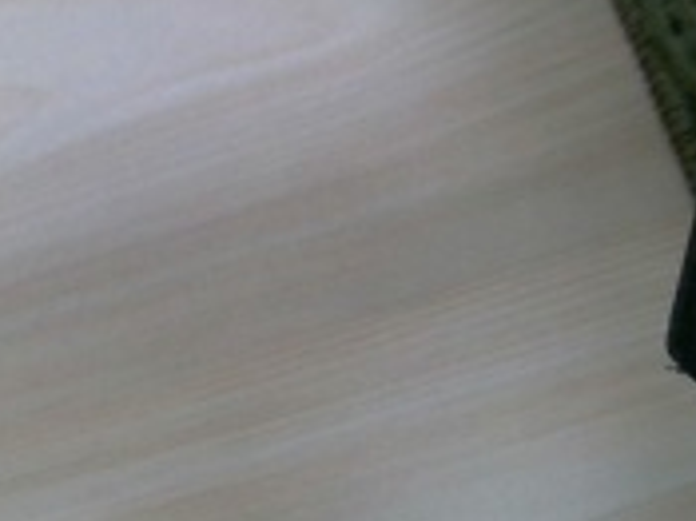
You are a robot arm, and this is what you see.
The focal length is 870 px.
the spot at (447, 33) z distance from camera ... 217 millimeters
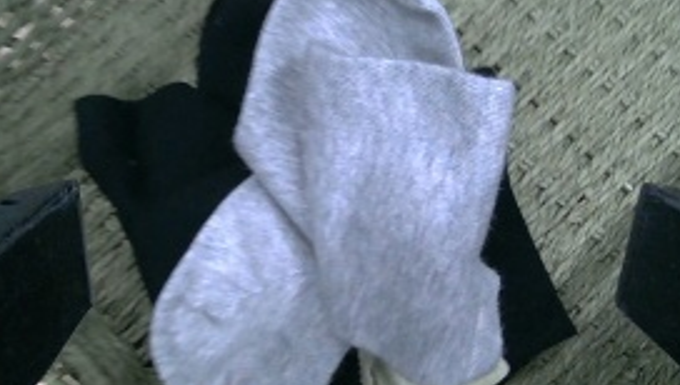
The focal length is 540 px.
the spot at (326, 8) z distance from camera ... 169 millimeters
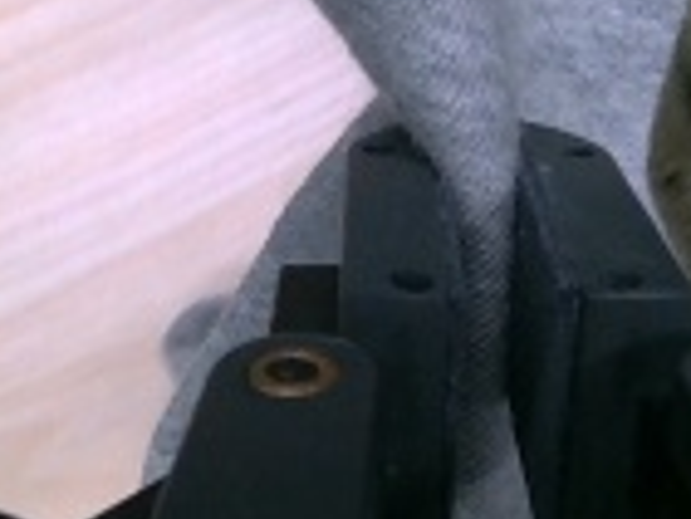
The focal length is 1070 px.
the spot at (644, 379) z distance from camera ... 83 millimeters
